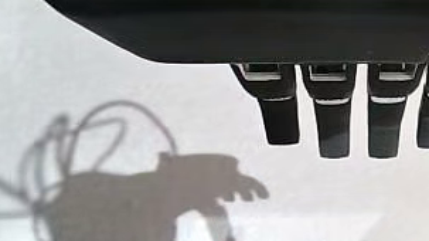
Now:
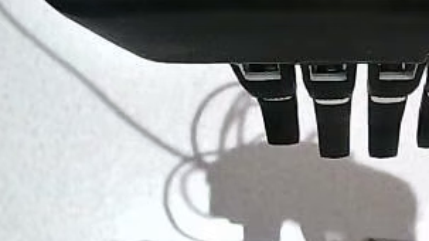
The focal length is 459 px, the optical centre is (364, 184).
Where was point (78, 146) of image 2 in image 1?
out of view
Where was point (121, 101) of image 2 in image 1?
out of view
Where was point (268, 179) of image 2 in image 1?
[50, 216]
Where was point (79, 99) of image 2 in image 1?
out of view
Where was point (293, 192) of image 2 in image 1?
[79, 225]
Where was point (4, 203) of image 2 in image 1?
out of view
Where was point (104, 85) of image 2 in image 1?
out of view
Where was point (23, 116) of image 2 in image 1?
out of view
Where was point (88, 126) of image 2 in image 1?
out of view
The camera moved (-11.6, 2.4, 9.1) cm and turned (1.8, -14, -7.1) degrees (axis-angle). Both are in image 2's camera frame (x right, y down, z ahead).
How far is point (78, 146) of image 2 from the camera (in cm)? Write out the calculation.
Same point in image 1: out of view, so can't triangulate
Depth by eye ~ 44.6 cm
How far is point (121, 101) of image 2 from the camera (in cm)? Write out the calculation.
Same point in image 1: out of view, so can't triangulate
Depth by eye ~ 45.8 cm
